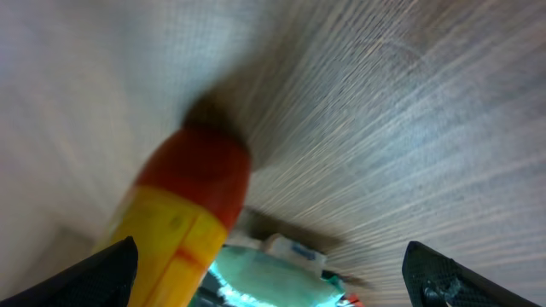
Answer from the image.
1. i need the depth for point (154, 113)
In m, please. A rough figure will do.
0.17
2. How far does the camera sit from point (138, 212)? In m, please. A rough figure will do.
0.13
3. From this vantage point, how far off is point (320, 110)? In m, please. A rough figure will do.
0.12
